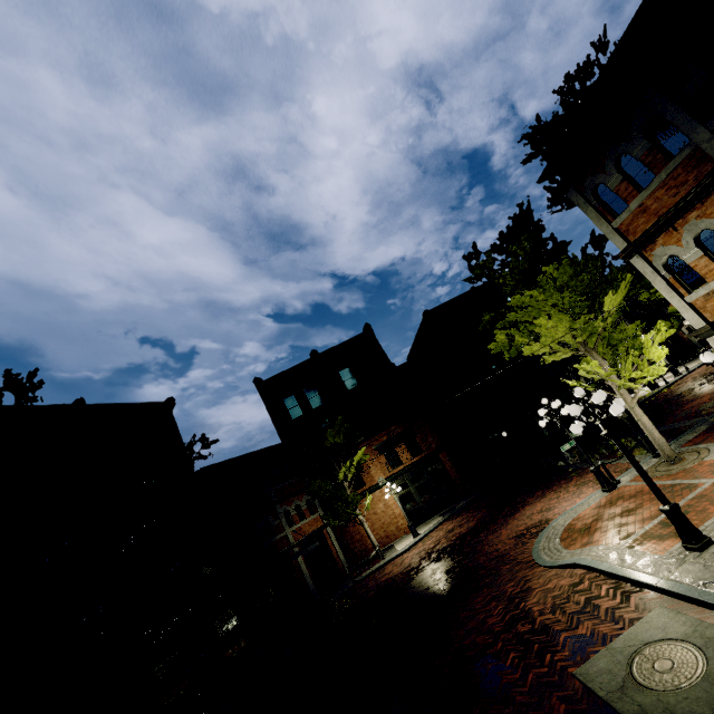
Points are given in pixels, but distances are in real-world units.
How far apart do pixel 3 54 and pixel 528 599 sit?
120 m

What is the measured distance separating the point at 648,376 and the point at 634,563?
594cm

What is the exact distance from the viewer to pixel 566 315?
11.9 m

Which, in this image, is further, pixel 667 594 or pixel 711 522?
pixel 711 522

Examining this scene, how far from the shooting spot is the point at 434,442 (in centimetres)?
2730

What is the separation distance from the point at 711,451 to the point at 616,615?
7516mm

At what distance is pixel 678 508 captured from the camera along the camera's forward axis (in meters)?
7.23

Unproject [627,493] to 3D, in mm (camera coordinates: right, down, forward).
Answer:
(8638, 4363, 11398)

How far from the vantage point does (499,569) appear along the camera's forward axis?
1170 centimetres

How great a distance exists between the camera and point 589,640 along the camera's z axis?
6.55m

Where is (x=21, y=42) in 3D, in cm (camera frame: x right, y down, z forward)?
(-6973, -6532, 7425)

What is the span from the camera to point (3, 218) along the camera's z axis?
74500 millimetres

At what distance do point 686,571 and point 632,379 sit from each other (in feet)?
93.5

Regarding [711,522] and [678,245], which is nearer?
[711,522]

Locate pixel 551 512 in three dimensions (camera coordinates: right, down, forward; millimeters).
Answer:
(7609, 6083, 13953)

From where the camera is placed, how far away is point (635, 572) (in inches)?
291

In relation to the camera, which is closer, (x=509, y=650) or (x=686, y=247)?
(x=509, y=650)

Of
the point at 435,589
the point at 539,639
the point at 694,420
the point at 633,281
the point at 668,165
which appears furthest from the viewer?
the point at 633,281

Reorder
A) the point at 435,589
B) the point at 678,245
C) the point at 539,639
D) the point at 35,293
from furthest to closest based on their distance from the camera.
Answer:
1. the point at 35,293
2. the point at 435,589
3. the point at 678,245
4. the point at 539,639

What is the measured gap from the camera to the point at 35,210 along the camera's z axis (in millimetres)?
79125

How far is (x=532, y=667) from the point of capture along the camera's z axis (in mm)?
6691

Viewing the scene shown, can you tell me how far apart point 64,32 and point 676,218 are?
12252 cm

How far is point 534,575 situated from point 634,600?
3419mm
